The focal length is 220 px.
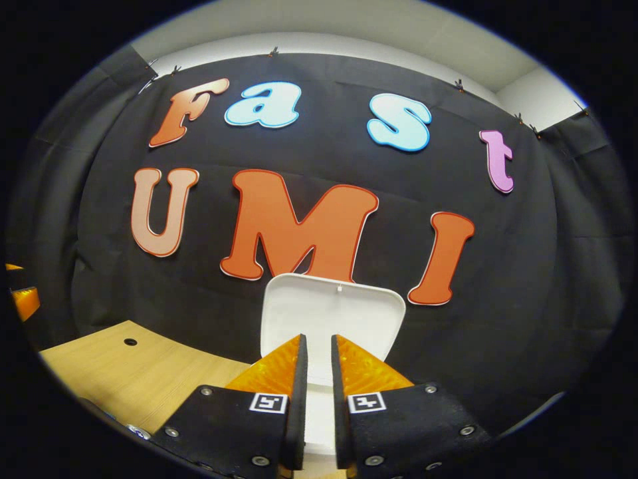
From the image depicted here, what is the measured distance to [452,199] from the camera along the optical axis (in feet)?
1.373

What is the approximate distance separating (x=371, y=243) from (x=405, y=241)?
0.073 metres

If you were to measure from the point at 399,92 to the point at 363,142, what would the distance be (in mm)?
240

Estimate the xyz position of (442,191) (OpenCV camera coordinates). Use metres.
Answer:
(0.285, -0.128, 0.419)

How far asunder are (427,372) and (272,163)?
0.757 m

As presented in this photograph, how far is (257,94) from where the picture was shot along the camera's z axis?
41.8cm

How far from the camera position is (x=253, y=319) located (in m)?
0.440

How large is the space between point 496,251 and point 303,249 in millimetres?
500

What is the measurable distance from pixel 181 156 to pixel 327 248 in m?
0.455

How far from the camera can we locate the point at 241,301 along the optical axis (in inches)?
17.29

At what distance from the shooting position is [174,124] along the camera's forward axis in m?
0.432

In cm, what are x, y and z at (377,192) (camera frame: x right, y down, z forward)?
(12.0, -11.0, 41.7)

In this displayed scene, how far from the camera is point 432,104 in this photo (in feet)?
1.349

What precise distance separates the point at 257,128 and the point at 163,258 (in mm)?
431

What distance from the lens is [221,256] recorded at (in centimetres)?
43.2

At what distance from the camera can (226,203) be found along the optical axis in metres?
0.425

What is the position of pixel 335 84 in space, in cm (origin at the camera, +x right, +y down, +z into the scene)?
(4.6, -46.1, 41.1)

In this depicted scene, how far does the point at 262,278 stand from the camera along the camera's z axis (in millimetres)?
427
